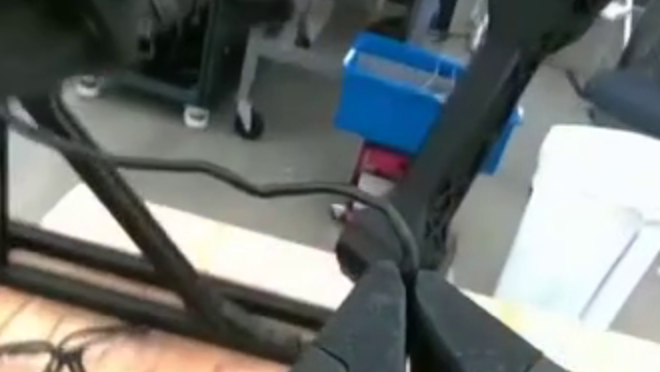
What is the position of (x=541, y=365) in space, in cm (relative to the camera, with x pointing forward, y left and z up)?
(7.1, -2.3, -2.0)

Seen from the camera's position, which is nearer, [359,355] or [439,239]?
[359,355]

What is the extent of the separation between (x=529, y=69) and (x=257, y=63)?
2.086m

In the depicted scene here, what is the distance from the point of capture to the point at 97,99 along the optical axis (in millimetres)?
2550

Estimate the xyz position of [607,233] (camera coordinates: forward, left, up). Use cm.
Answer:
(162.4, -70.2, -11.9)

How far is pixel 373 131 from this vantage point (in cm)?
201.5

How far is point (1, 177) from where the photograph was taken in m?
0.546

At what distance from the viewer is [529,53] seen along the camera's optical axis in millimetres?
473

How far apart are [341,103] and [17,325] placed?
1531 millimetres

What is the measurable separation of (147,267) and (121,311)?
0.054m

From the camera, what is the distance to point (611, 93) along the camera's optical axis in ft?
8.058

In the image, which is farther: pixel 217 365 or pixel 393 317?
pixel 217 365

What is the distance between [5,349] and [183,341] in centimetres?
14.2

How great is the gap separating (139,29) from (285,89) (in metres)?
2.879

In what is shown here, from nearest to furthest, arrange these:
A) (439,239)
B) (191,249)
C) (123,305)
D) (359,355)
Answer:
(359,355), (439,239), (123,305), (191,249)

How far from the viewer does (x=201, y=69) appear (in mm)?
2513

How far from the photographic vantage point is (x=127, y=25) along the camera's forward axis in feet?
0.632

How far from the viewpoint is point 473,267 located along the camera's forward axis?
7.183ft

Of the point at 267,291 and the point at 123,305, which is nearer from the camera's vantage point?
the point at 123,305

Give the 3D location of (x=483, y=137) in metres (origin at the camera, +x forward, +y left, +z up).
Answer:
(0.507, -0.120, 0.038)

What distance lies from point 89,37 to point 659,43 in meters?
2.959

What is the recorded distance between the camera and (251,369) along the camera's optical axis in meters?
0.573

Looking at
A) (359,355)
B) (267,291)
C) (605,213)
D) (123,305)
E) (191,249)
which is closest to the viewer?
(359,355)
